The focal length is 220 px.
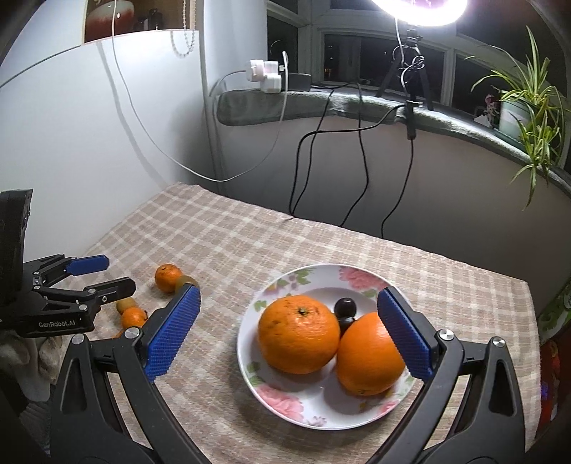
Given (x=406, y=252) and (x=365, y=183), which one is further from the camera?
(x=365, y=183)

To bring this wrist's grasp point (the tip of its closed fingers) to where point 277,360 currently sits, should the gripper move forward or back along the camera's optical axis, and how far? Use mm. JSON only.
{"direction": "forward", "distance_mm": 20}

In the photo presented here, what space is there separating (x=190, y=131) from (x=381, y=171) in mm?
460

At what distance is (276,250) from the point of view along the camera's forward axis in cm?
31.4

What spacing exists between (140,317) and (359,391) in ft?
0.755

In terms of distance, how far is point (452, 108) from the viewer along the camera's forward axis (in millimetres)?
691

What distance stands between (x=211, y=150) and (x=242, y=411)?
0.603 meters

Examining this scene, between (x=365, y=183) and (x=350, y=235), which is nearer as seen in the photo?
(x=350, y=235)

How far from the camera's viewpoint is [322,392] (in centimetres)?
15.4

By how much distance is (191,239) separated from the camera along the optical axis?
0.333 meters

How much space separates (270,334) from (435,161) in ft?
1.274

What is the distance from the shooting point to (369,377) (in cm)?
12.4

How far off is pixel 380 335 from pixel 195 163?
22.38 inches

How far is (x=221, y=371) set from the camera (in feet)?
0.574

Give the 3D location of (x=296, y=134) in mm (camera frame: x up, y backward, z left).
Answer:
(190, -434, -18)

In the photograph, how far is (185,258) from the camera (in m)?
0.299

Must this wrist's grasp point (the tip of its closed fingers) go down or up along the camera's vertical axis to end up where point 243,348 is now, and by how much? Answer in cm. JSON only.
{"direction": "down", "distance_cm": 7.3}

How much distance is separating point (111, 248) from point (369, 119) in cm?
52.5

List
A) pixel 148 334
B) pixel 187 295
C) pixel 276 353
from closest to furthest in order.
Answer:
1. pixel 148 334
2. pixel 187 295
3. pixel 276 353

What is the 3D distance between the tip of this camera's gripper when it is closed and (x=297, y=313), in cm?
5.1

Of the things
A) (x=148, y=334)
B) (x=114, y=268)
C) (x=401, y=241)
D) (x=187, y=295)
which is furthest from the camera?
(x=401, y=241)

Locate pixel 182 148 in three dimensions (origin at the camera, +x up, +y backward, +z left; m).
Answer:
(0.193, -0.485, 0.263)

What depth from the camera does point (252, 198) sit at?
1.946 ft

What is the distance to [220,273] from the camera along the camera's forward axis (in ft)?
0.919

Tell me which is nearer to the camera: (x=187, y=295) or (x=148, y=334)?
(x=148, y=334)

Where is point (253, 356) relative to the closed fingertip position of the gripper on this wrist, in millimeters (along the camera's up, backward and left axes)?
(-81, -41, 31)

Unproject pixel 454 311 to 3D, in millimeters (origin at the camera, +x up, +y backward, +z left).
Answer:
(-112, -210, -219)
